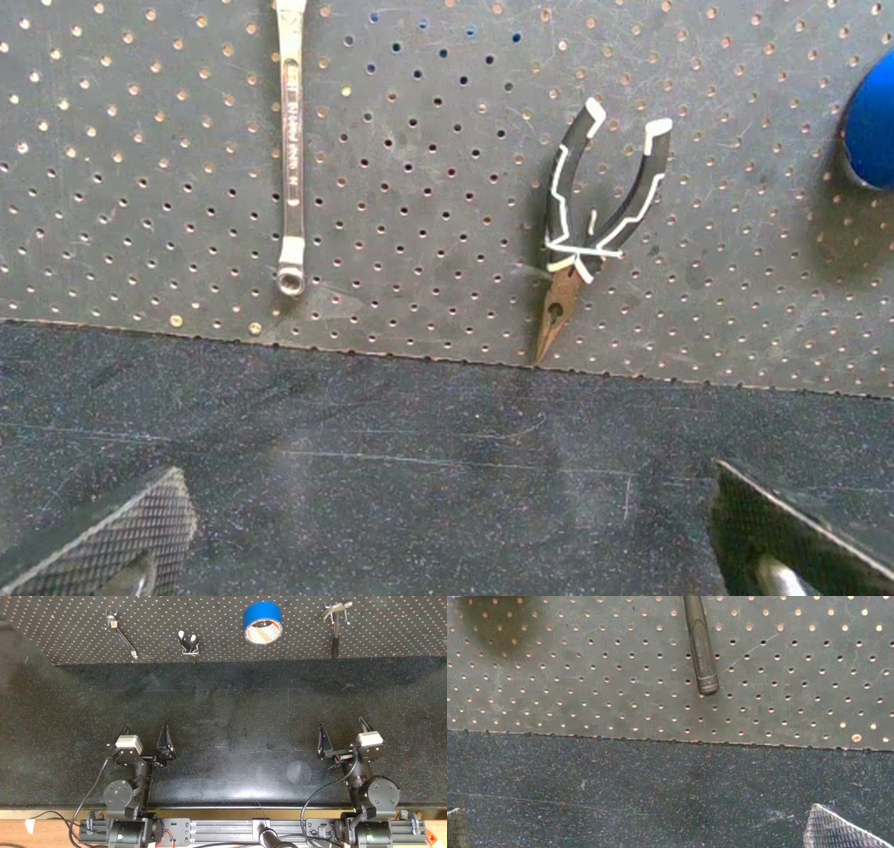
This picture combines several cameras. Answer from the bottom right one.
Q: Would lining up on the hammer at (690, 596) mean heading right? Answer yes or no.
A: Yes.
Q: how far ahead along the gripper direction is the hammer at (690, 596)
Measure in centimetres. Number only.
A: 24.5
